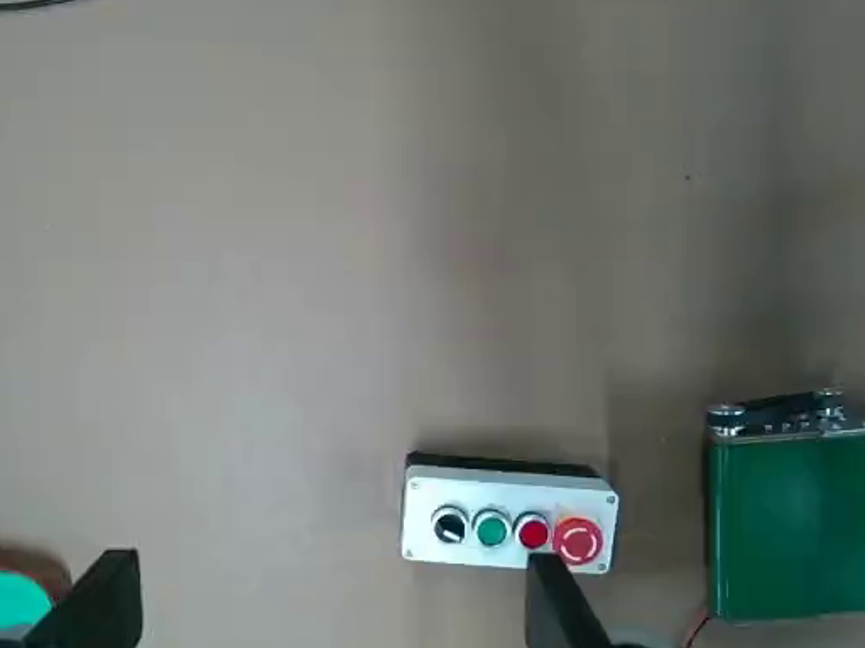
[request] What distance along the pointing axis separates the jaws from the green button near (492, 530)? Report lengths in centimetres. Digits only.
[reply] 35.0
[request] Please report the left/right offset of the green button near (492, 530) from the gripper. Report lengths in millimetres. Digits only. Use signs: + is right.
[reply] 97
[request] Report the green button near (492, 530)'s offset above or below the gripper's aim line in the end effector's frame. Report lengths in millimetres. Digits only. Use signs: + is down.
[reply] 138
